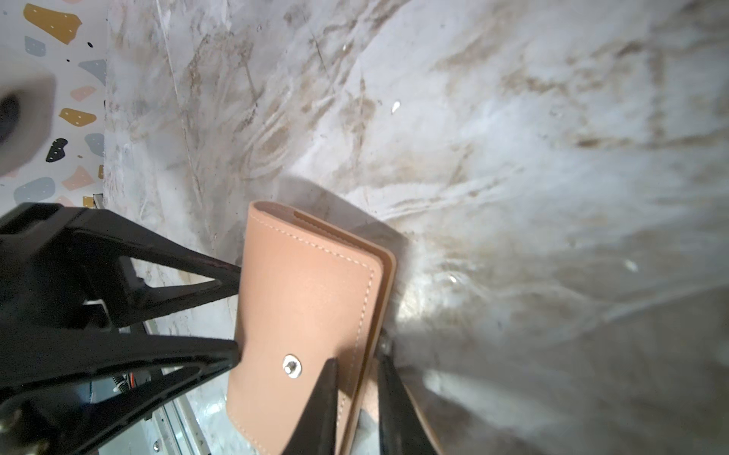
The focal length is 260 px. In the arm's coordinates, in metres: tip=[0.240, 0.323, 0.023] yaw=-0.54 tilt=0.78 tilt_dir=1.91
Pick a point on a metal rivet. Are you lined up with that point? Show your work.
Metal rivet: at (292, 365)
Spot straight below the gripper: (361, 371)
Offset right in the picture ≈ -0.028 m
Offset up in the picture ≈ -0.003 m
Picture right, in the arm's axes = (cos(yaw), sin(yaw)) = (cos(-0.54), sin(-0.54)) = (0.858, -0.514)
Picture up, in the arm's axes = (-sin(yaw), cos(yaw)) = (0.514, 0.858)
Move = offset right × picture right + offset up × picture up = -0.028 × (0.858, -0.514) + (-0.003) × (0.514, 0.858) = (-0.026, 0.012) m
New position = tip + move = (0.240, 0.323) + (-0.026, 0.012) = (0.214, 0.335) m
Distance to move = √((-0.026)² + 0.012²) = 0.029 m
Lined up (within 0.02 m)? 0.029 ≥ 0.02, so no
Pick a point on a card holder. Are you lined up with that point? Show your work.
Card holder: at (317, 275)
Spot straight below the gripper: (361, 371)
Offset right in the picture ≈ -0.013 m
Offset up in the picture ≈ 0.033 m
Picture right, in the arm's axes = (cos(yaw), sin(yaw)) = (cos(-0.54), sin(-0.54)) = (0.858, -0.514)
Picture up, in the arm's axes = (-sin(yaw), cos(yaw)) = (0.514, 0.858)
Move = offset right × picture right + offset up × picture up = -0.013 × (0.858, -0.514) + 0.033 × (0.514, 0.858) = (0.006, 0.035) m
New position = tip + move = (0.240, 0.323) + (0.006, 0.035) = (0.246, 0.358) m
Distance to move = √(0.006² + 0.035²) = 0.036 m
Lined up (within 0.02 m)? 0.036 ≥ 0.02, so no
